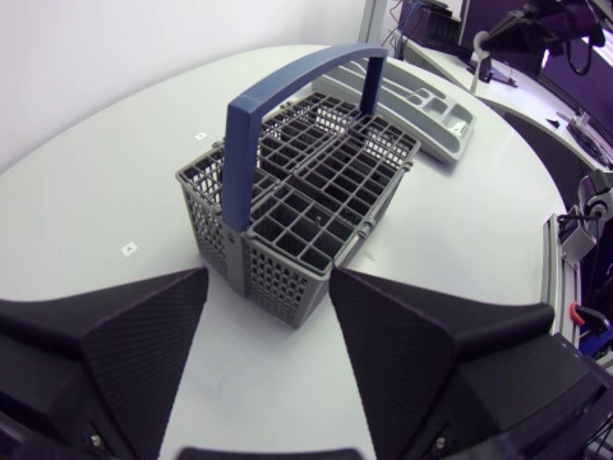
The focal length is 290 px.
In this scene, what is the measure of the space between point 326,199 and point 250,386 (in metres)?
0.179

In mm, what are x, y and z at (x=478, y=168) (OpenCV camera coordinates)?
(356, -117, 511)

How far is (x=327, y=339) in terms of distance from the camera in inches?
10.82

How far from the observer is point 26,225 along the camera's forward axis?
273 millimetres

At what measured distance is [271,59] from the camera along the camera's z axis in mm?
691

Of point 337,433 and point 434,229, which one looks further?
point 434,229

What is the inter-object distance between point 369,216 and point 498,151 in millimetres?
589

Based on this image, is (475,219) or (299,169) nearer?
(299,169)

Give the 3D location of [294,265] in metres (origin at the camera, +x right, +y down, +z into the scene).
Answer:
(-0.008, 0.023, 0.192)

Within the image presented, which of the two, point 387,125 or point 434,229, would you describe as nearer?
point 387,125

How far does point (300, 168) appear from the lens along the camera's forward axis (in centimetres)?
23.8

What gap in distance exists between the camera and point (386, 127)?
0.298 meters

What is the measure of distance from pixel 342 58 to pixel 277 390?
0.909 feet

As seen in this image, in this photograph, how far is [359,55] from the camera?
0.192 m

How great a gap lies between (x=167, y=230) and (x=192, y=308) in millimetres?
266

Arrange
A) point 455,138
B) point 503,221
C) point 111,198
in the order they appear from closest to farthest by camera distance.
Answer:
point 111,198, point 503,221, point 455,138

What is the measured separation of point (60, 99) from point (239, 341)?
56.2 cm

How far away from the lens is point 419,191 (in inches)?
16.99

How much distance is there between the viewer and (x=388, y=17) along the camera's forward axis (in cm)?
117.9

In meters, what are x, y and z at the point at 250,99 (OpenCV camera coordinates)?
(-0.027, -0.066, 0.133)

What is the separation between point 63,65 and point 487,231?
0.812 meters

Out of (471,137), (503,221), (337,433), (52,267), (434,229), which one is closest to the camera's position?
(337,433)

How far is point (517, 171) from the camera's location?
545mm
